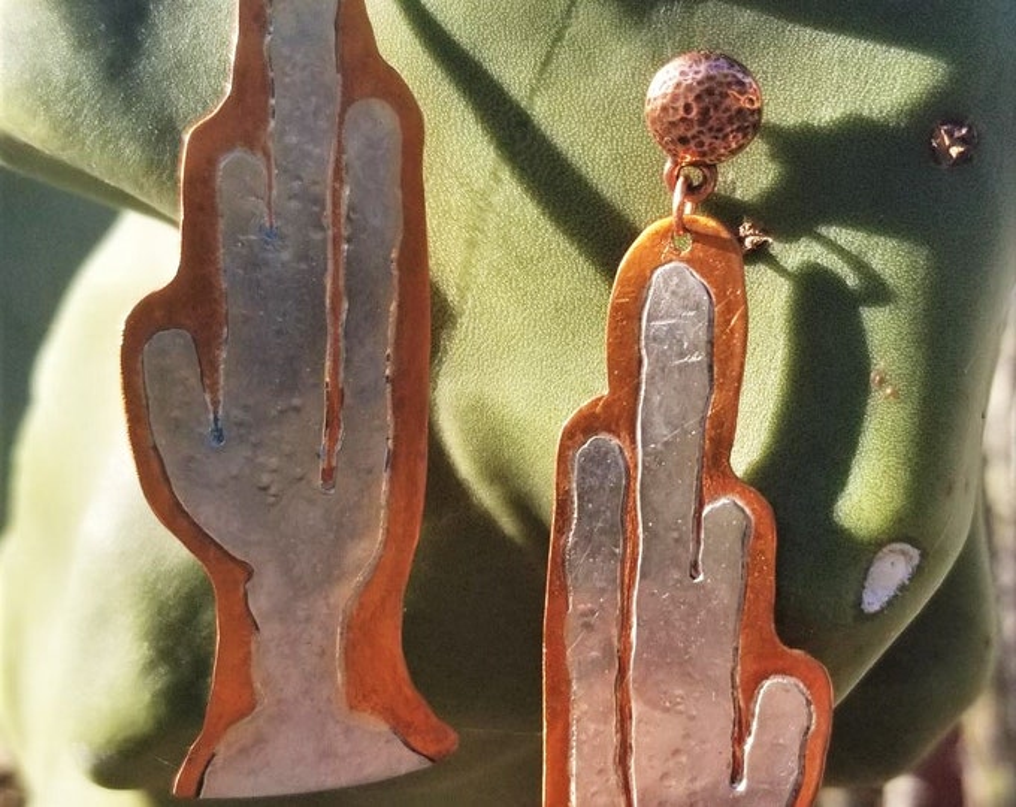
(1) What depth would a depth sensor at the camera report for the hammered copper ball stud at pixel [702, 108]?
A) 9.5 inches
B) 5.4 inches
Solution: B)
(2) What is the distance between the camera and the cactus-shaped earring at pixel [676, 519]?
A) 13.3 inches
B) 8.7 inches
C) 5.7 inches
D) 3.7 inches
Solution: C)
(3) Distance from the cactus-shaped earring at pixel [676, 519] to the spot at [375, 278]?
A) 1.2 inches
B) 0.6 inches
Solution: A)
